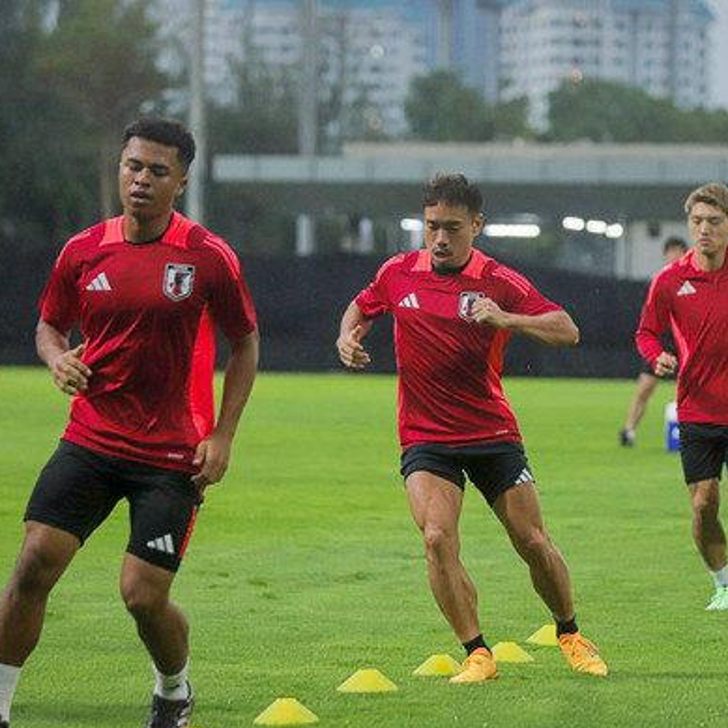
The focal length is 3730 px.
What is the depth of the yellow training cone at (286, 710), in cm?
1321.1
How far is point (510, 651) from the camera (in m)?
16.02
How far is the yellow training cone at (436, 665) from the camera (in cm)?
1523.4
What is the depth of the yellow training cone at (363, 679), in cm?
1448.4
